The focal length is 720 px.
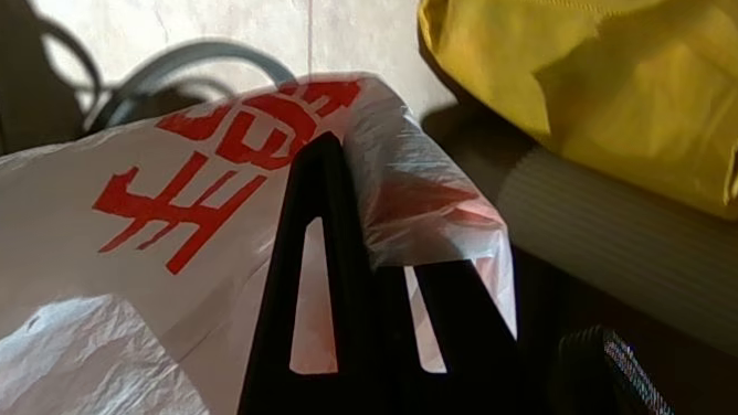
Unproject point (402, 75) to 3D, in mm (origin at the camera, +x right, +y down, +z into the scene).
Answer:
(32, -140, 775)

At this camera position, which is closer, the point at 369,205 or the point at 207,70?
the point at 369,205

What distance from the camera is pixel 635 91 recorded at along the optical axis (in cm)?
68.1

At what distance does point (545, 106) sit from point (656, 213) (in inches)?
5.84

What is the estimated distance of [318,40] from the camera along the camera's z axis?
0.685m

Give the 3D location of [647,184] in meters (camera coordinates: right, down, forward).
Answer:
(0.266, -0.022, 0.730)

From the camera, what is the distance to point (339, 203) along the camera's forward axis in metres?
0.125

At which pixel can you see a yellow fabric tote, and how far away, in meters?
[640,68], 0.670 meters

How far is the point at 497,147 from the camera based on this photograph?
0.815 meters

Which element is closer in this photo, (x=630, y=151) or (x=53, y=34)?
(x=53, y=34)

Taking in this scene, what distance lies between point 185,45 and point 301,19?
0.413ft

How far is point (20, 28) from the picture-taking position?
0.479m

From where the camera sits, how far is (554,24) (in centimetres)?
68.6

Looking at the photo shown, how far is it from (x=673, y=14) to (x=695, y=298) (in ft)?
0.870

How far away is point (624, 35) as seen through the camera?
66.0 centimetres

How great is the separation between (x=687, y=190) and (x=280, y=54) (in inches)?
15.61

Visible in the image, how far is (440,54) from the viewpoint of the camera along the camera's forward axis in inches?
29.53
